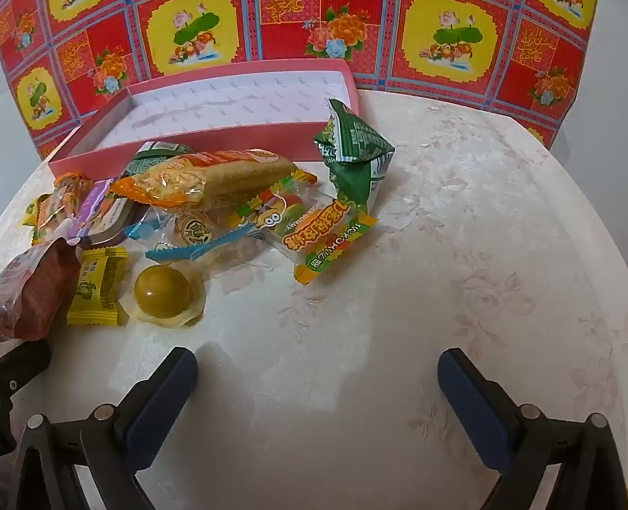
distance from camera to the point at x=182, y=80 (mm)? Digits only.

285

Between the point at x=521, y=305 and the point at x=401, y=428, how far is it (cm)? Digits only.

9.6

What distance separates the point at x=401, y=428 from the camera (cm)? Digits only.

9.8

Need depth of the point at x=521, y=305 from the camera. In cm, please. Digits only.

12.8

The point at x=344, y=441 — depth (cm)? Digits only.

9.5

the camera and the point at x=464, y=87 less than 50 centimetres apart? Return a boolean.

true

